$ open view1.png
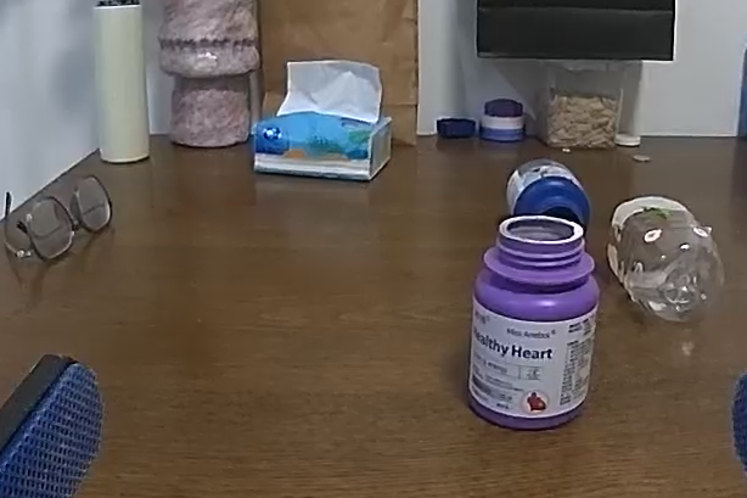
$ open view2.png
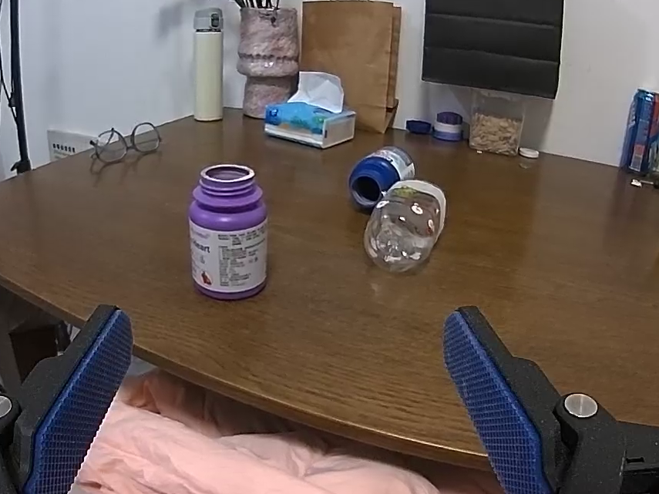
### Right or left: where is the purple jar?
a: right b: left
b

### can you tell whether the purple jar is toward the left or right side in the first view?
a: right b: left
a

